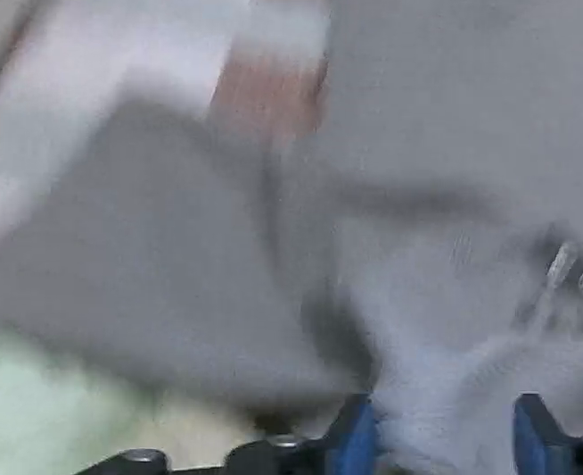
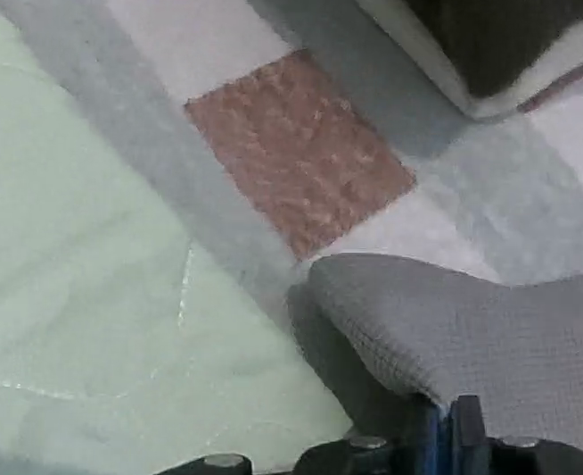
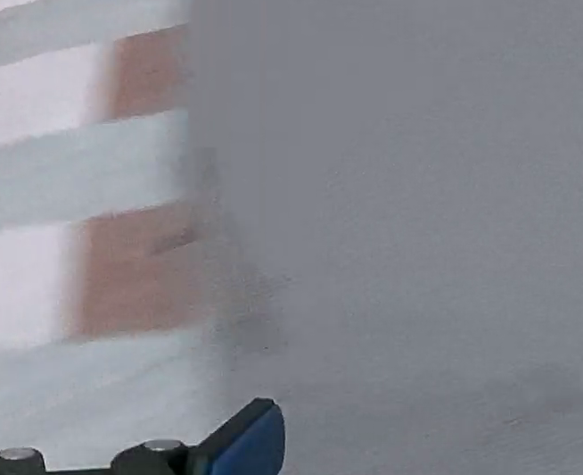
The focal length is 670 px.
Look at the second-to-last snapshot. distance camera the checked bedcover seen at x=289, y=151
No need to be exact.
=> About 26 cm.
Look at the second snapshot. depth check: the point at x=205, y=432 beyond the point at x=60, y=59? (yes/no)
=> No.
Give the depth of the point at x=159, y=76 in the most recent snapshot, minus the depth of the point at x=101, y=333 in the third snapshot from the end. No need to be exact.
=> 9 cm.
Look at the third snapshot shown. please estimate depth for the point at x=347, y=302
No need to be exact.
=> About 30 cm.
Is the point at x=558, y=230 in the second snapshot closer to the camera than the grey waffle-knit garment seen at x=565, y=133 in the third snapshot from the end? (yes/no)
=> Yes.
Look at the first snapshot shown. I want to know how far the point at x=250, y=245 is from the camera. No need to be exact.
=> About 34 cm.
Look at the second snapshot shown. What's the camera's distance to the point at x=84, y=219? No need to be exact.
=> About 21 cm.
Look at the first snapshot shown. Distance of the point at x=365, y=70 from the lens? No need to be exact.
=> About 42 cm.
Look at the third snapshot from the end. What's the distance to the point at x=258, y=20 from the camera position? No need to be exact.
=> About 43 cm.
